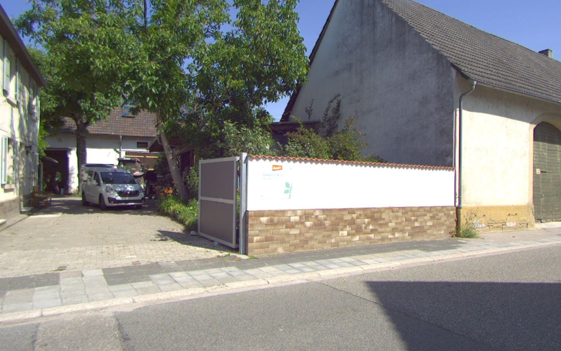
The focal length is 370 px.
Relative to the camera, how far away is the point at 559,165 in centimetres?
1570

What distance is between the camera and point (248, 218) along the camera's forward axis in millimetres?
7216

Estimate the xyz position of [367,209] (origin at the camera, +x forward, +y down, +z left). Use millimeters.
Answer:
(9002, 800, -2093)

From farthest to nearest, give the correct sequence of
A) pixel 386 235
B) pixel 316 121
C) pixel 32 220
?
pixel 316 121
pixel 32 220
pixel 386 235

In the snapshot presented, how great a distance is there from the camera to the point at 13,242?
721cm

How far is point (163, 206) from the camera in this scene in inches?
528

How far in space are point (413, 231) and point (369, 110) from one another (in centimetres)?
552

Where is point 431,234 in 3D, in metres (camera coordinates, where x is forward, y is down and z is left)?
(10.30, 1.57, -4.14)

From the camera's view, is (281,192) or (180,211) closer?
(281,192)

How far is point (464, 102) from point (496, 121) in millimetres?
1922

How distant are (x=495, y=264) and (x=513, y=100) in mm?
7935

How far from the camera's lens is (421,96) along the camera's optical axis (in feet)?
39.1

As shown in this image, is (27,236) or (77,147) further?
(77,147)

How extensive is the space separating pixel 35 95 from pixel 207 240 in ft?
44.4

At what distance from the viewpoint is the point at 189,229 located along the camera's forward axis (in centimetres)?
907

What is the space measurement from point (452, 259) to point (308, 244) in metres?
2.93

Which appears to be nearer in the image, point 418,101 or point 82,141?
point 418,101

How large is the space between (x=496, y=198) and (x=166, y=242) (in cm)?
1061

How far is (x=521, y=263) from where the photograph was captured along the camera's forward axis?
7274mm

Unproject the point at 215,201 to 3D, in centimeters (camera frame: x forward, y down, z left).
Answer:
(813, 55, 145)

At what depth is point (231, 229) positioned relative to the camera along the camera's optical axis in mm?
7546

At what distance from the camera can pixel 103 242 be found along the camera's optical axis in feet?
25.0

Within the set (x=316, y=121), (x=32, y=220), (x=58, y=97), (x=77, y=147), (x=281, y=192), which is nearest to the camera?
(x=281, y=192)
